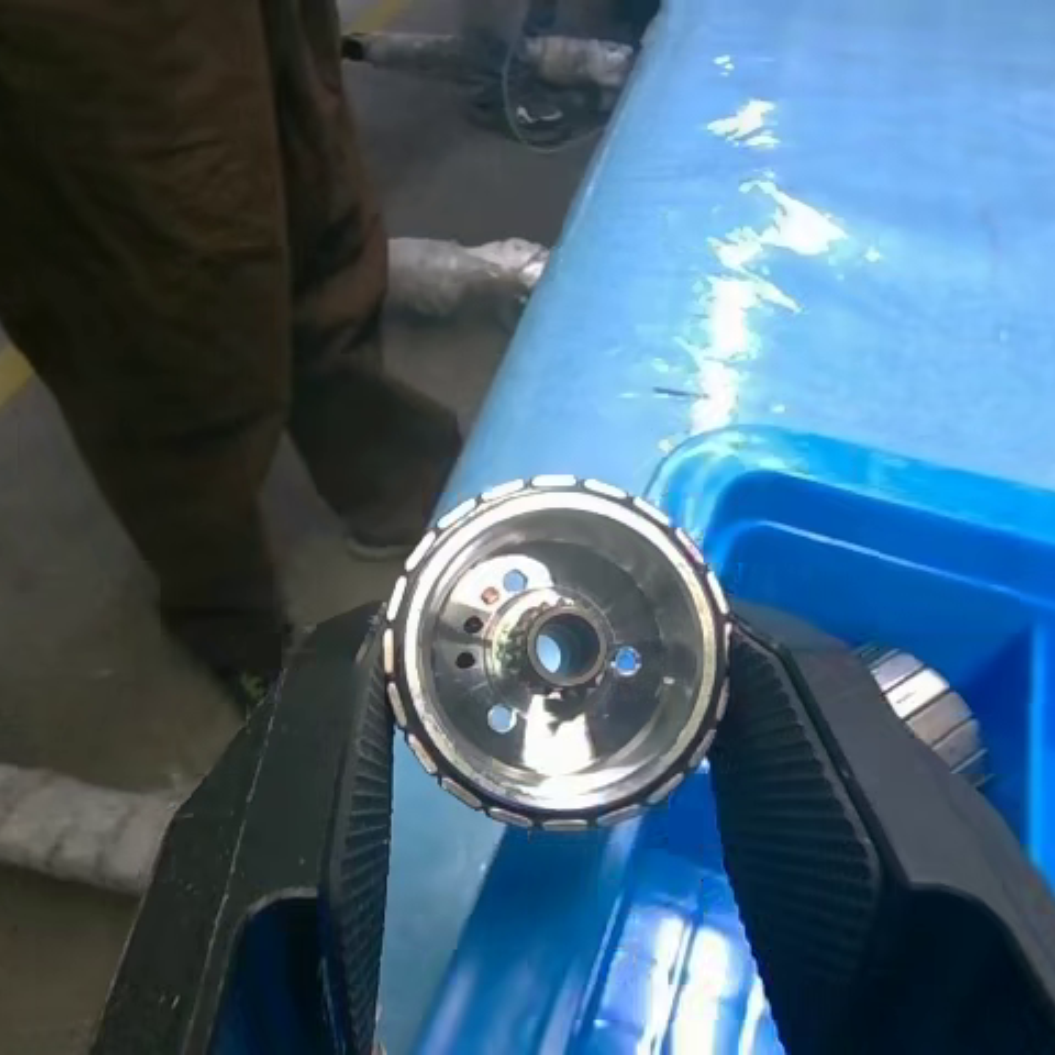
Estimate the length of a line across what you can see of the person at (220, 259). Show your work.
Actual size ≈ 32.5 cm
Endpoints: (28, 358), (369, 184)
Apparent size = √((369 - 28)² + (358 - 184)²) = 383 px
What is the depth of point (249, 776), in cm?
6.9
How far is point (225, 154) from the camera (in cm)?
53.7
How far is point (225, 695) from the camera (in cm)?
98.3
